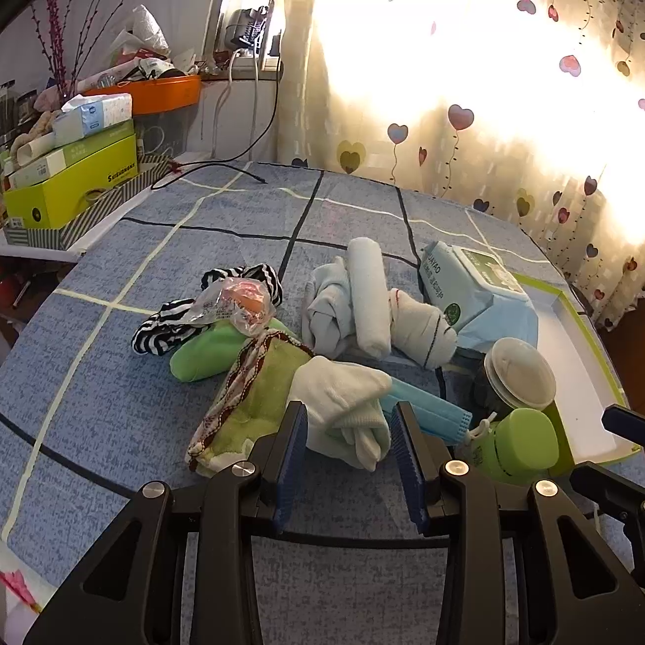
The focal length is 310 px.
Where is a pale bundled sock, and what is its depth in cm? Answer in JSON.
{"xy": [421, 332], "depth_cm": 24.9}
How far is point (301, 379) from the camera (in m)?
0.187
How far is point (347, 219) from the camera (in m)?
0.443
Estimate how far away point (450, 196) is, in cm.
69.0
